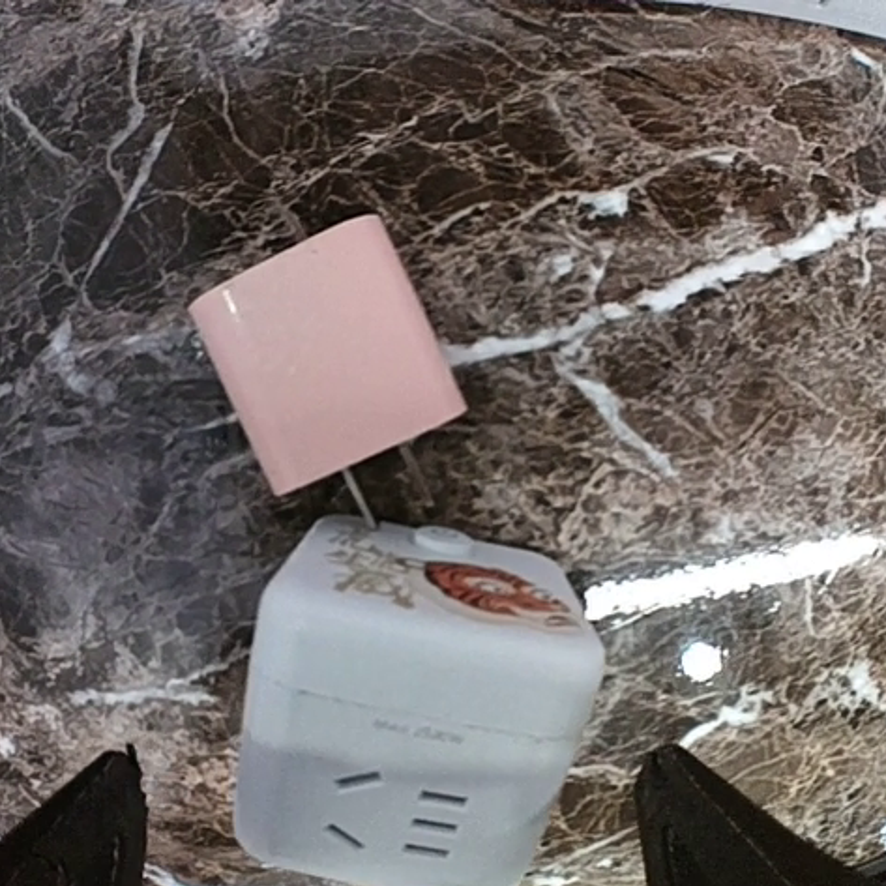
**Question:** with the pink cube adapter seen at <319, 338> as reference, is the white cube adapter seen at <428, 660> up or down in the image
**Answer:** down

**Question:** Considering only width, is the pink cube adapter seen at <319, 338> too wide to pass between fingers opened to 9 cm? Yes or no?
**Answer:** no

